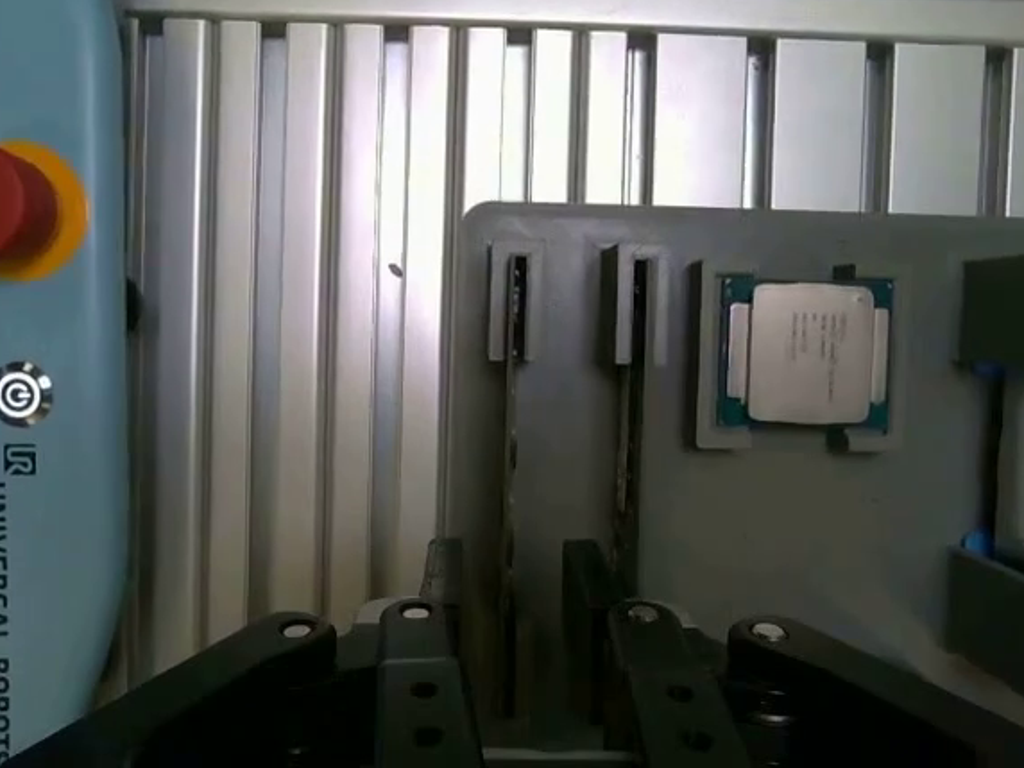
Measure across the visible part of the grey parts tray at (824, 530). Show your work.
Physical size: about 17.2 cm
Edges: (451, 452), (982, 467)
Apparent size = sqrt((982 - 451)^2 + (467 - 452)^2) = 531 px
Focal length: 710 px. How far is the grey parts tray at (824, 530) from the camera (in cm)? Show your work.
Distance = focal length * physical size / apparent size = 710 * 17.2 / 531 = 23.0 cm
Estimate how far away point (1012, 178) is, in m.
0.232
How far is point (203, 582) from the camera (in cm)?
23.3
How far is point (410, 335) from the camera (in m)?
0.232
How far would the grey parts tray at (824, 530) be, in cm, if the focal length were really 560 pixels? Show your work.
Distance = focal length * physical size / apparent size = 560 * 17.2 / 531 = 18.1 cm
